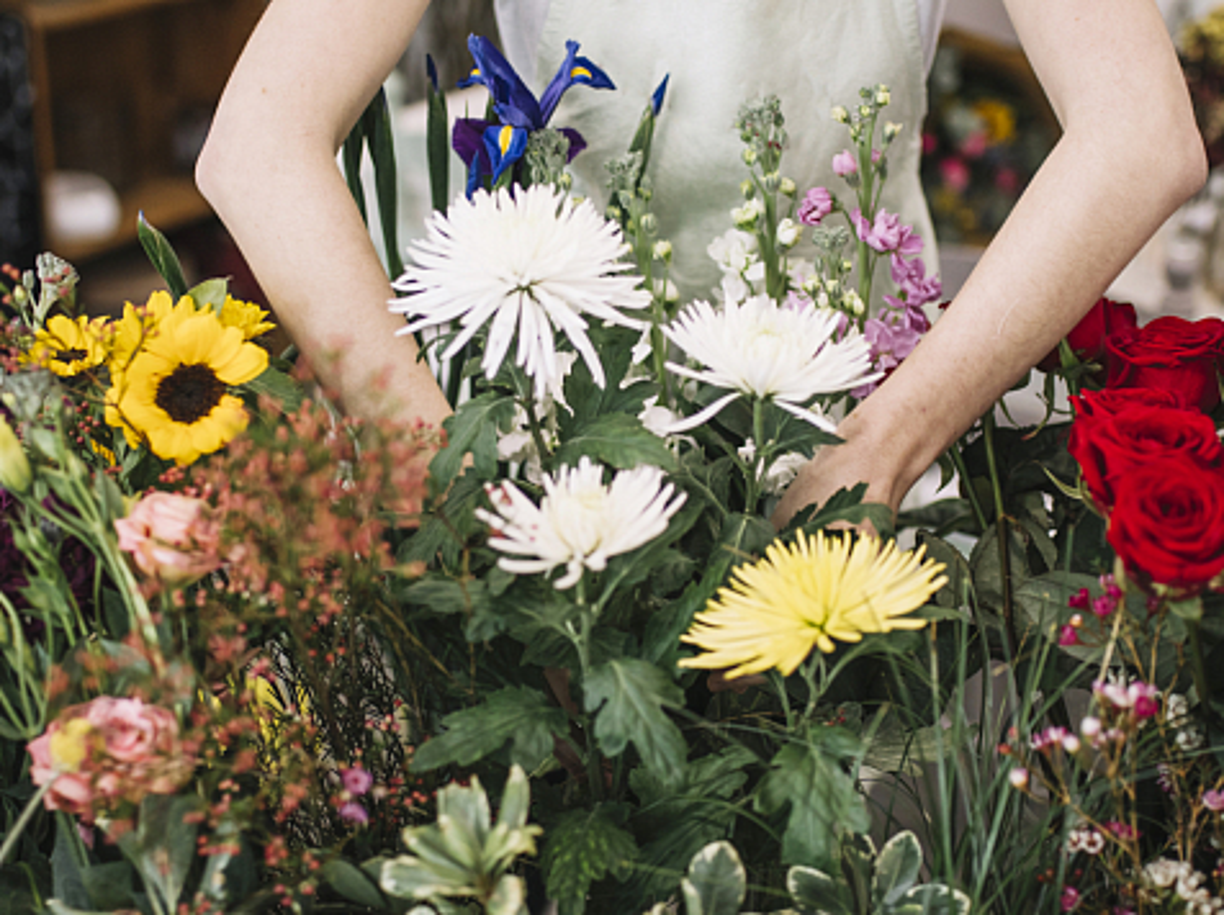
How far should the jaws open to grab the blue iris, in m? No need to be exact. Tell me briefly.
0.09 m, roughly.
The white chrysanthemum seen at (520, 276) — how wide is it in reality, in m? No need to be exact. Tell me briefly.
Somewhere near 0.11 m.
Work out how long the yellow chrysanthemum seen at (811, 602) is. Give it in m. No need to be exact. Tell me briefly.
It's about 0.11 m long.
The yellow chrysanthemum seen at (811, 602) or the blue iris: which one is nearer the camera? Tell me briefly.
Pretty sure it's the yellow chrysanthemum.
What's the overall length of the pink carnation seen at (109, 756), in m? No need to be exact. Tell me briefly.
0.06 m, roughly.
